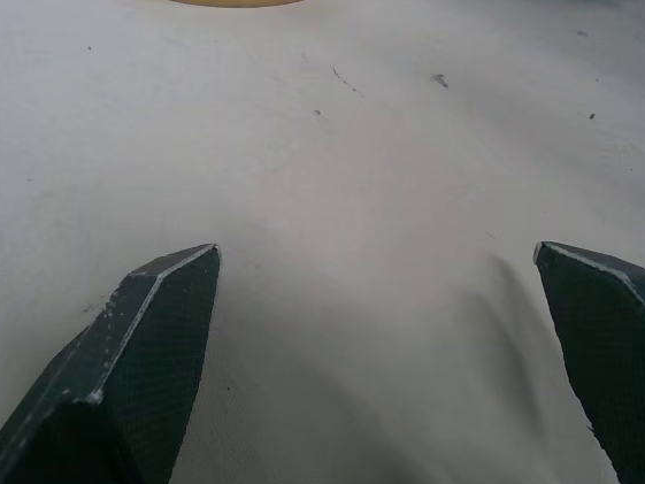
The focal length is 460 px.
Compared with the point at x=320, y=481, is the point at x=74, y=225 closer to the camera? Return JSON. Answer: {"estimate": false}
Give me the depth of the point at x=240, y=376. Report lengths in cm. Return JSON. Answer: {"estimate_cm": 9.6}
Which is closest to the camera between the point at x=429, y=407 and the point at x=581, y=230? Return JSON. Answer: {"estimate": "point at x=429, y=407"}
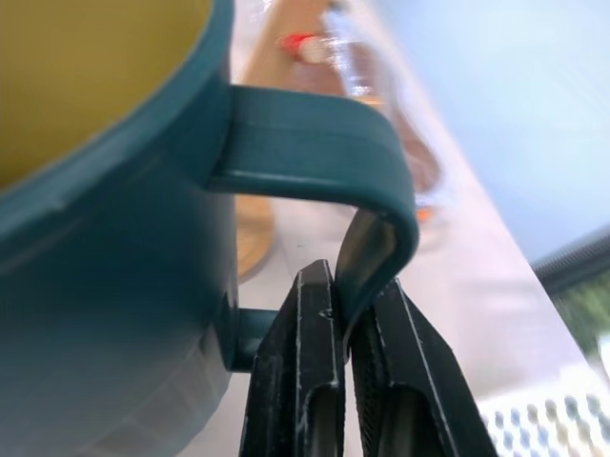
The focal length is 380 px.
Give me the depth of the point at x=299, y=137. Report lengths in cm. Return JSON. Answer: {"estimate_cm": 5.4}
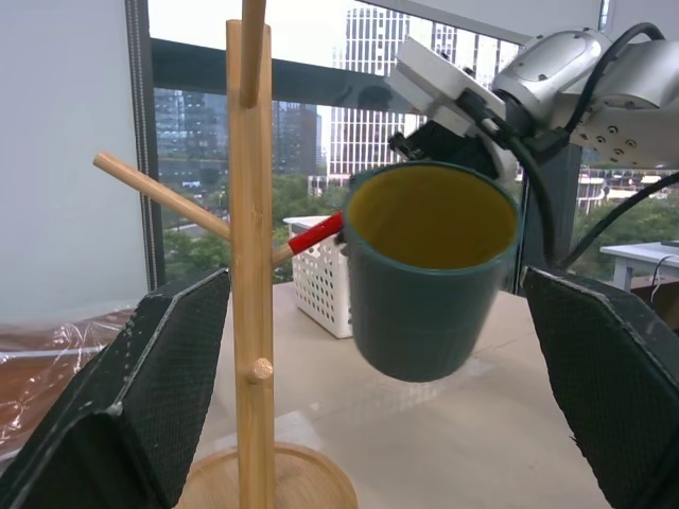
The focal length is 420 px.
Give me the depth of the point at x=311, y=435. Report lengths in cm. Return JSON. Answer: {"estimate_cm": 36.3}
